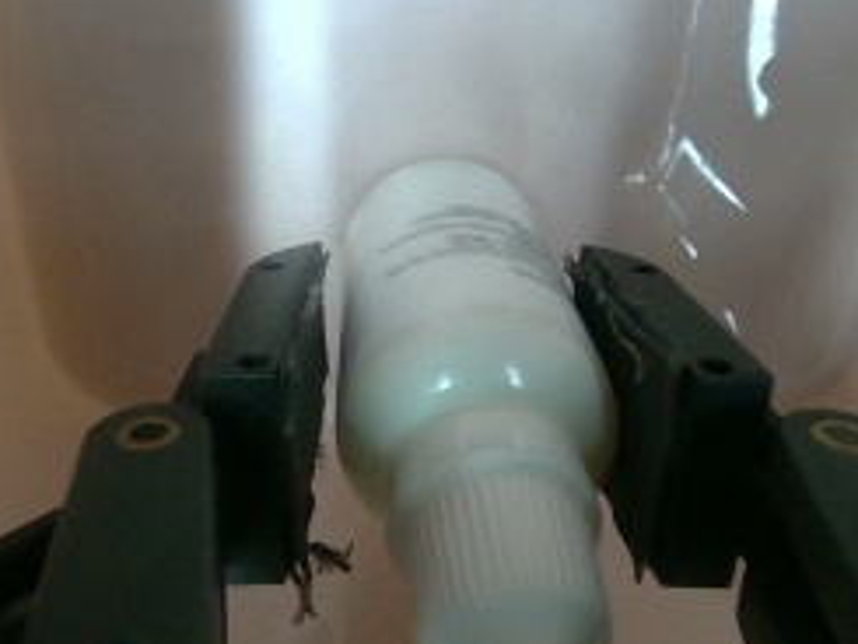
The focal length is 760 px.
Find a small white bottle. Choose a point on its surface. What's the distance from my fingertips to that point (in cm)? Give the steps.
Where the fingertips would meet: at (433, 320), depth ≈ 11.2 cm
Small white bottle: at (478, 383), depth ≈ 7.4 cm
Ahead = object depth − fingertip depth = 7.4 − 11.2 = -3.8 cm
Right of the fingertips ≈ 0.1 cm
Down from the fingertips ≈ 0.4 cm
Distance = √(ahead² + right² + down²) = √((-3.8)² + 0.1² + 0.4²) = 3.8 cm
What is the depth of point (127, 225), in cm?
12.5
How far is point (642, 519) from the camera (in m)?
0.078
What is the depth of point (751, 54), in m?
0.111
